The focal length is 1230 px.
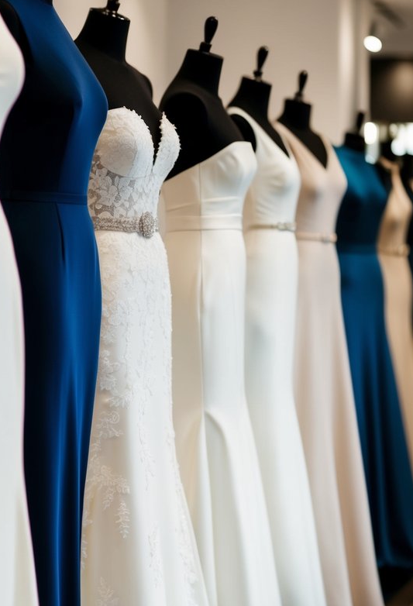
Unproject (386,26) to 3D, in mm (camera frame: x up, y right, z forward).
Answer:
(1841, 1198, 8200)

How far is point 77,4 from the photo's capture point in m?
5.02

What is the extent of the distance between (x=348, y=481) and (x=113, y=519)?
2.02 meters

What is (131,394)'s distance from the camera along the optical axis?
2.79m

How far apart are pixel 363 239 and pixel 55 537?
3053 mm

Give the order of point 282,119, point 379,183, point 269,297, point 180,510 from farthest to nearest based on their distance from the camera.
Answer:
1. point 379,183
2. point 282,119
3. point 269,297
4. point 180,510

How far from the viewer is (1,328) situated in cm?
214

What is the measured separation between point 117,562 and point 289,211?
163 cm

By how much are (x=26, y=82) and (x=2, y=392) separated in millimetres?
633

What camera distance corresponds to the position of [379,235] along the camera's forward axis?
223 inches

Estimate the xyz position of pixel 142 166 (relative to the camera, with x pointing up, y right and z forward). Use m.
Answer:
(0.32, -0.15, 2.84)

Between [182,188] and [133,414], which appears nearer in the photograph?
[133,414]

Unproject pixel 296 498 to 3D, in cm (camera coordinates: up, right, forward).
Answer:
(-62, 29, 392)

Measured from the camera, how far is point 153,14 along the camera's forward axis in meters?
5.90

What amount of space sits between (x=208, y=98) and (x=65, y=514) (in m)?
1.40

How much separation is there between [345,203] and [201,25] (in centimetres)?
205

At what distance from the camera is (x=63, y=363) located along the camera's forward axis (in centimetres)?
246

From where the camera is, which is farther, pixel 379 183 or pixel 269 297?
pixel 379 183

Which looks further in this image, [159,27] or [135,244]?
[159,27]

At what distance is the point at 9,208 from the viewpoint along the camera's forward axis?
2433mm

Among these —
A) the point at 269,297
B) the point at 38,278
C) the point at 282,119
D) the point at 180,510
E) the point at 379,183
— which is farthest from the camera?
the point at 379,183

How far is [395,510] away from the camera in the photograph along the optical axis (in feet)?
17.9

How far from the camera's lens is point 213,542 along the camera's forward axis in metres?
3.43
